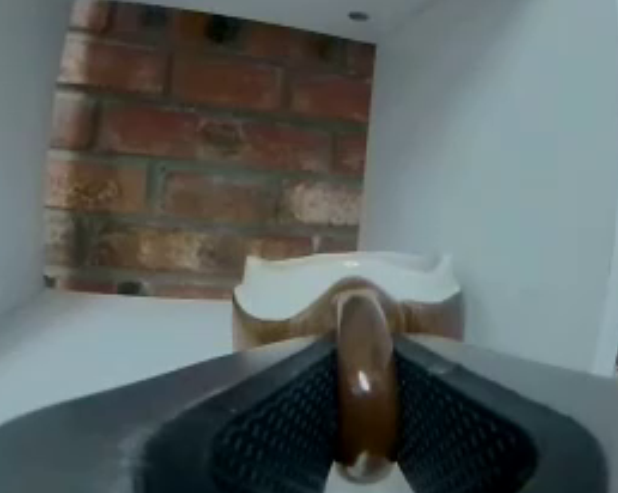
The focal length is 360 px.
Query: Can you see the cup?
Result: Yep.
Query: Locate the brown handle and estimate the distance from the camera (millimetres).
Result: (360, 381), 101 millimetres
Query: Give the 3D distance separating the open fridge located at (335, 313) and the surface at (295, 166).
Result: Open fridge not found.
